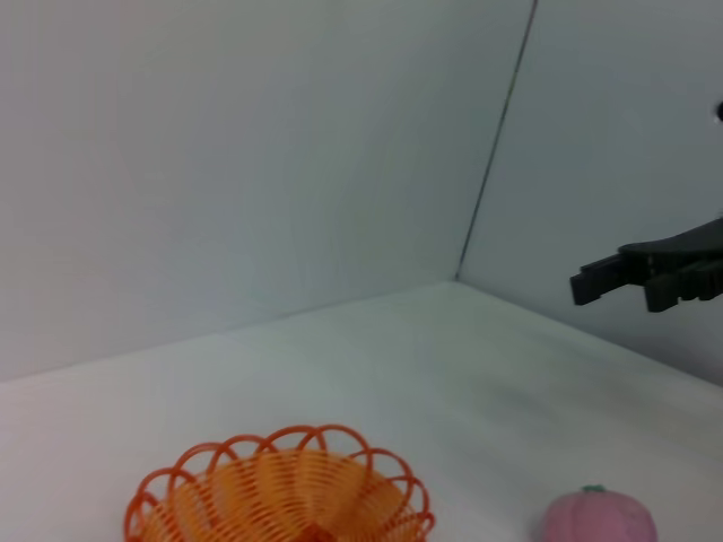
The z-distance from the camera to the spot at pixel 196,29 is forty-nine centimetres.
From the viewpoint of this photo, the spot at pixel 280,58 is fifty-six centimetres away.
Between the spot at pixel 524,393 and the spot at pixel 43,512, the nearer to the camera turns out to be the spot at pixel 43,512.
The spot at pixel 43,512 and the spot at pixel 196,29 sit about thirty-three centimetres from each other.
